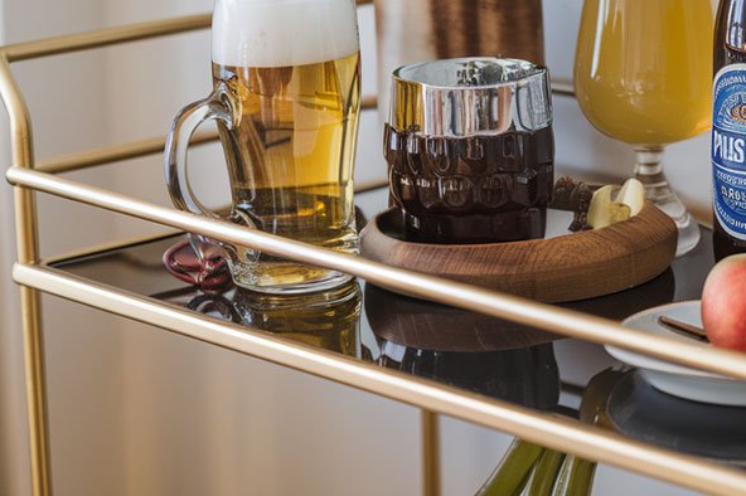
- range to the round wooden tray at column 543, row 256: 127.8 cm.
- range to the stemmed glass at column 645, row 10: 140.2 cm.
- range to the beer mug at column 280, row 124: 134.2 cm.
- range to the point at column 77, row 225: 183.0 cm.
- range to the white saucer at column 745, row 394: 115.1 cm.
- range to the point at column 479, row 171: 131.3 cm.
